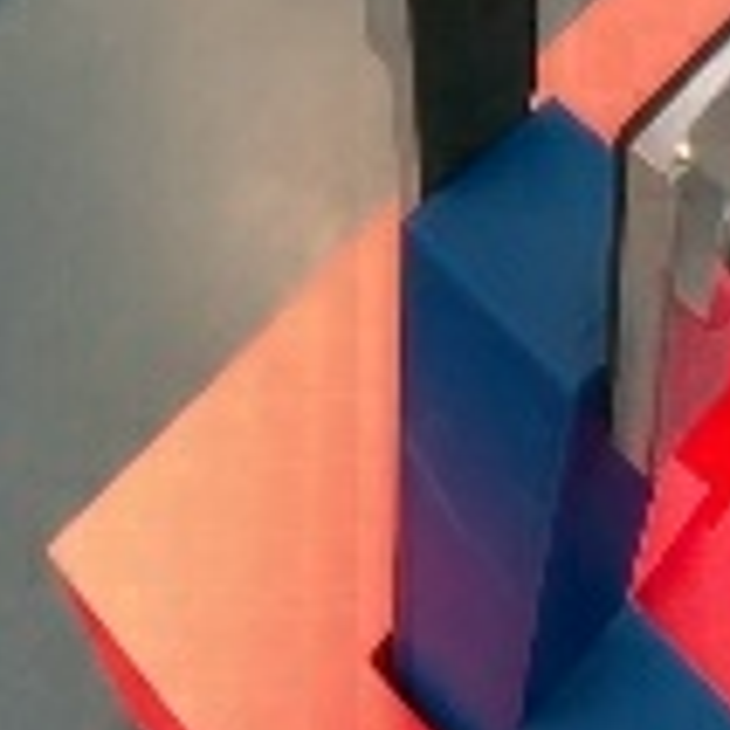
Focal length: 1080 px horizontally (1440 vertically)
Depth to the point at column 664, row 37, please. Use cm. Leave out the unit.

28.0

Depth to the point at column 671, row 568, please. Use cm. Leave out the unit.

21.4

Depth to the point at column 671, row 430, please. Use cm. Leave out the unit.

13.4

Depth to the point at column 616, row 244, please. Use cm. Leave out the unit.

12.3

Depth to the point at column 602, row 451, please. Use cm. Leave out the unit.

14.4

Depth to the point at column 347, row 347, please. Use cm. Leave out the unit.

24.2

